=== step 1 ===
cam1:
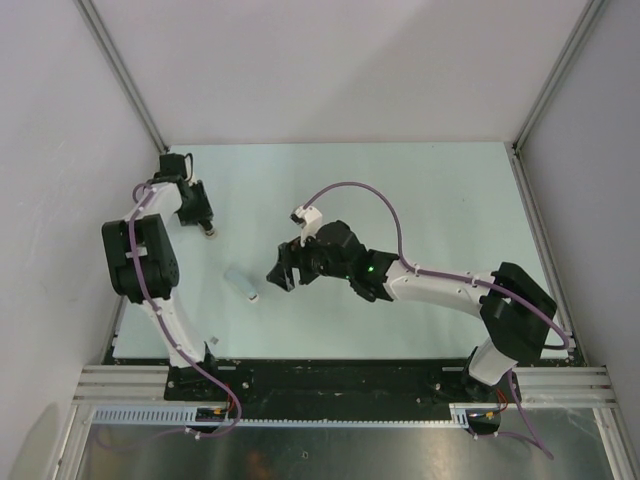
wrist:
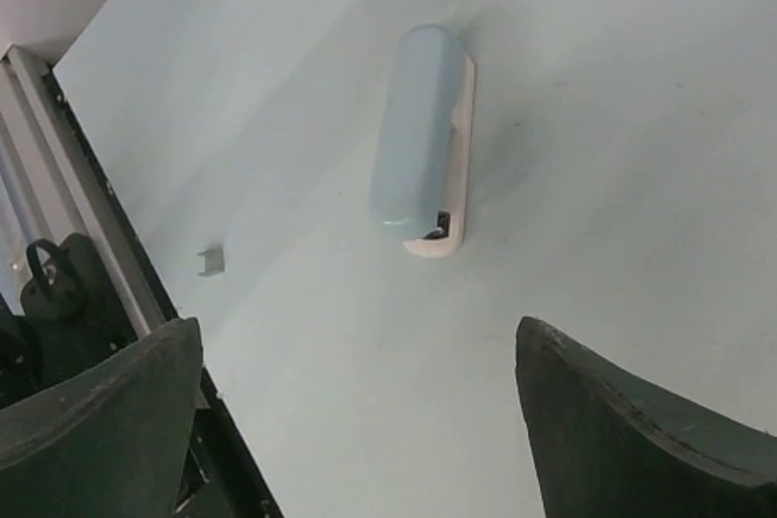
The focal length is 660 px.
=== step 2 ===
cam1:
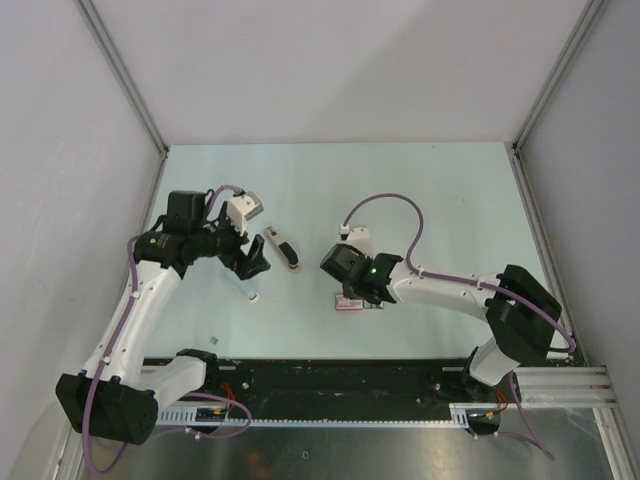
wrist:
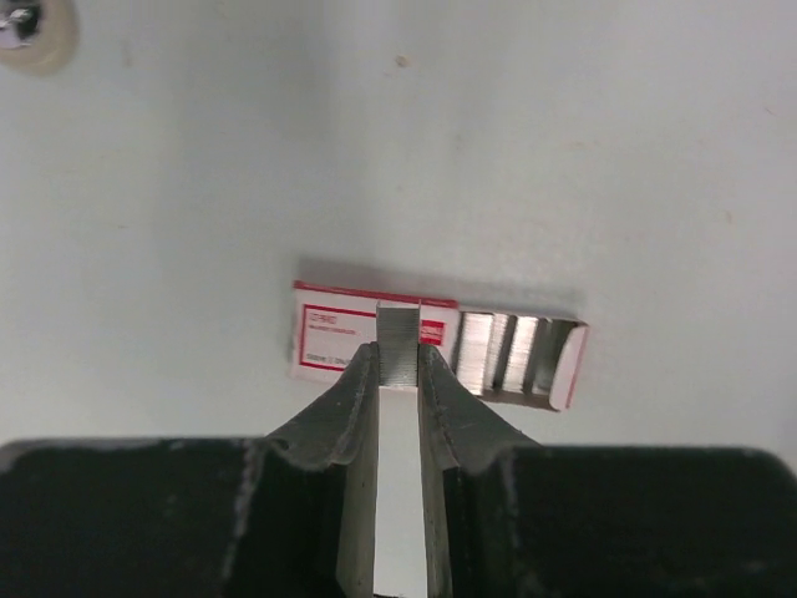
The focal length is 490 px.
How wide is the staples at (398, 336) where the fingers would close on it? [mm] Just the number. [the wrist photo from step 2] 11
